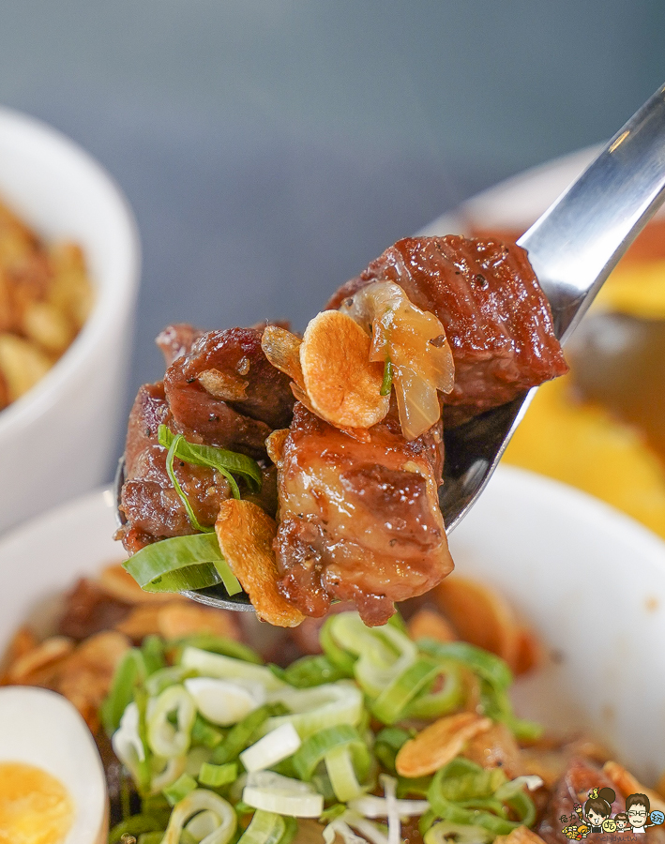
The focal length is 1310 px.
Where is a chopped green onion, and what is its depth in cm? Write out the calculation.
Pixel: (182, 565)
Opposite edges: (123, 565), (228, 565)
Size in pixels = 228 - 123 = 105 px
Actual size ≈ 1.3 cm
Depth = focal length · actual size / size in pixels = 1310 · 1.3 / 105 = 16.2 cm
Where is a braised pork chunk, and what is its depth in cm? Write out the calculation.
Pixel: (475, 313)
Opposite edges: (401, 240), (542, 381)
Size in pixels = √((542 - 401)² + (381 - 240)²) = 199 px
Actual size ≈ 2.5 cm
Depth = focal length · actual size / size in pixels = 1310 · 2.5 / 199 = 16.5 cm
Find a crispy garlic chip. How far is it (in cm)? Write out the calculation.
Pixel: (254, 559)
Opposite edges: (229, 499), (282, 626)
Size in pixels = √((282 - 229)² + (626 - 499)²) = 138 px
Actual size ≈ 1.6 cm
Depth = focal length · actual size / size in pixels = 1310 · 1.6 / 138 = 15.2 cm
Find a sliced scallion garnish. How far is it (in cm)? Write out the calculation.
Pixel: (214, 459)
Opposite edges: (158, 434), (261, 481)
Size in pixels = √((261 - 158)² + (481 - 434)²) = 113 px
Actual size ≈ 1.4 cm
Depth = focal length · actual size / size in pixels = 1310 · 1.4 / 113 = 16.2 cm
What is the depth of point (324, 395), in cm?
15.1
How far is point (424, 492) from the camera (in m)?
0.154
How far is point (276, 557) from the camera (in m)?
0.156
